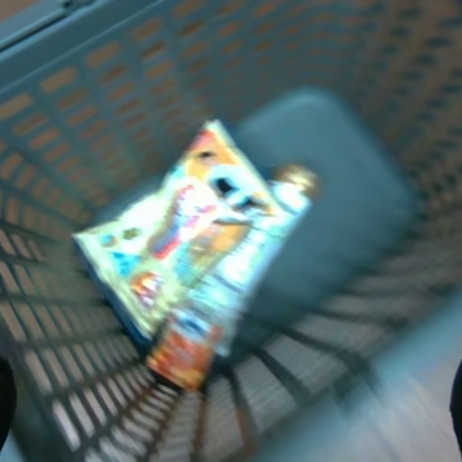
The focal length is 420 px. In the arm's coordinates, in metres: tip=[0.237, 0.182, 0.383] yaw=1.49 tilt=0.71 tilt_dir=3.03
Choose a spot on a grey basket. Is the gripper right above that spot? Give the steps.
Grey basket: pixel (445, 102)
Going straight down, the gripper lands at: (217, 348)
Offset right in the picture ≈ 0.201 m
Offset up in the picture ≈ 0.217 m
Picture right, in the arm's axes = (cos(yaw), sin(yaw)) = (cos(1.49), sin(1.49)) = (0.081, 0.997)
Picture up, in the arm's axes = (-sin(yaw), cos(yaw)) = (-0.997, 0.081)
Move = offset right × picture right + offset up × picture up = 0.201 × (0.081, 0.997) + 0.217 × (-0.997, 0.081) = (-0.200, 0.218) m
Goal = tip + move = (0.237, 0.182) + (-0.200, 0.218) = (0.037, 0.400) m
Length of the move = √((-0.200)² + 0.218²) = 0.296 m
Lined up (within 0.02 m)? 0.296 ≥ 0.02, so no
